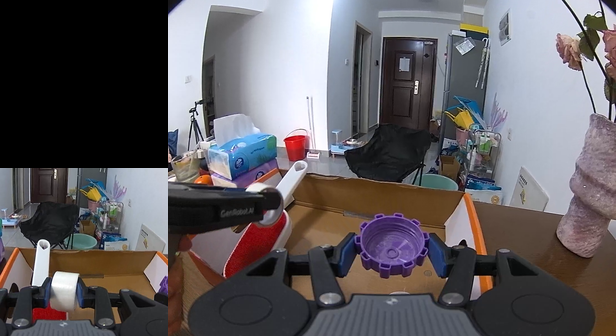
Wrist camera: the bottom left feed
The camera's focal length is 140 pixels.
Work out how far the white tape roll at (64, 293) is from the camera's viewpoint.
1) 0.06 m 2) 0.12 m 3) 0.27 m 4) 0.59 m
2) 0.12 m
Along the viewing direction, how far away is the spot at (79, 314)?
1) 0.24 m 2) 0.50 m 3) 0.11 m
1) 0.24 m
is the open cardboard box at (103, 260) more distant from the lens than the spot at (77, 309)
1) Yes 2) No
1) Yes
the spot at (47, 232) further from lens than the spot at (54, 198)
1) No 2) Yes
1) No
Give me the depth of the spot at (7, 175).
1) 0.67 m 2) 2.36 m 3) 1.25 m
2) 2.36 m
